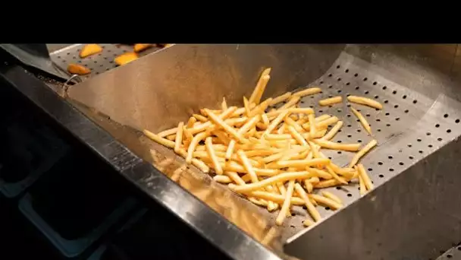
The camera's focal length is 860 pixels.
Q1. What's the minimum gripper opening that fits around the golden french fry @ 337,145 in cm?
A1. 0.8 cm

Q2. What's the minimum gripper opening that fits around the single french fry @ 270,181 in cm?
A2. 0.9 cm

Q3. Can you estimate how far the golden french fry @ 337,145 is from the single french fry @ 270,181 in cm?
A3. 13.8 cm

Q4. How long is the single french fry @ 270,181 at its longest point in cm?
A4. 9.9 cm

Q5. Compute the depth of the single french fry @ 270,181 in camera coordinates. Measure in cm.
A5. 107.1 cm

